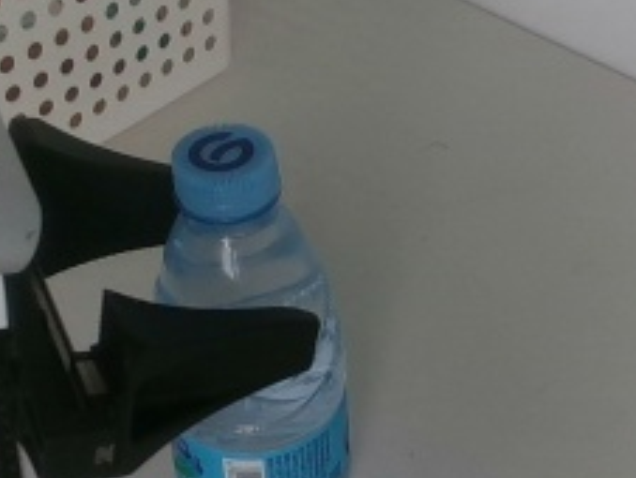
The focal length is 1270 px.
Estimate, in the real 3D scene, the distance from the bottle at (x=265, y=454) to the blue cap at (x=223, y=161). Close to 0.106 m.
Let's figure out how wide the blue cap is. Roughly 0.031 m.
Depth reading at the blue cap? The depth is 0.380 m.
